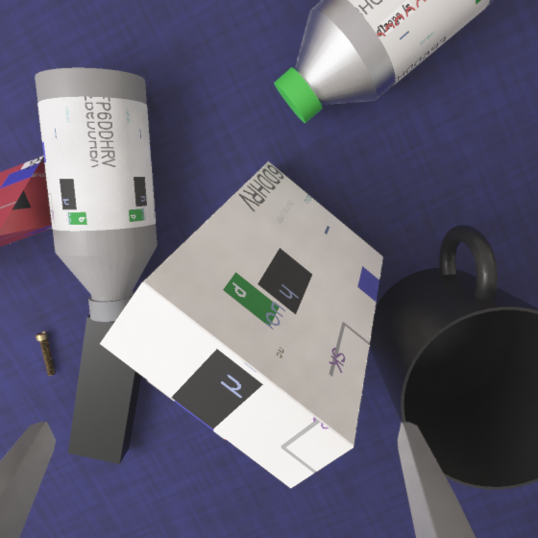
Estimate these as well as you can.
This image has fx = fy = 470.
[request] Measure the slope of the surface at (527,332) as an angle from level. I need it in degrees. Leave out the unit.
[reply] 90
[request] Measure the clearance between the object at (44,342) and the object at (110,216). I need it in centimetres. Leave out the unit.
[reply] 5.6
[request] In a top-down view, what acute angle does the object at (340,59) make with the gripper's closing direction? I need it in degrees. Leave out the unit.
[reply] 39
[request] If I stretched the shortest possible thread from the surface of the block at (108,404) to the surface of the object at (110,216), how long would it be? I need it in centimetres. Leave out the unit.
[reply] 0.7
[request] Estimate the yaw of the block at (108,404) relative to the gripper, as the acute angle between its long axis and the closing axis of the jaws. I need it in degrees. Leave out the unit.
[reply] 77
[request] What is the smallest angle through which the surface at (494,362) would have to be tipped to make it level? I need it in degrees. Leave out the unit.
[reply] 1
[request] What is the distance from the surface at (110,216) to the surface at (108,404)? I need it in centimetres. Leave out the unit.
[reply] 14.6
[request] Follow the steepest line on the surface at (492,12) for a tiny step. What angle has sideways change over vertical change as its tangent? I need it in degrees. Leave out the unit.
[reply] 90
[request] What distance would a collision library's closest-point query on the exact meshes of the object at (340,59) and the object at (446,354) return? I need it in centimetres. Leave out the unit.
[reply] 8.9
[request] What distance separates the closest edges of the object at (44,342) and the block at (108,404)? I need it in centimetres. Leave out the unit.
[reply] 2.4
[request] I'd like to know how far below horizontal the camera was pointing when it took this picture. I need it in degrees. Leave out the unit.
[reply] 79
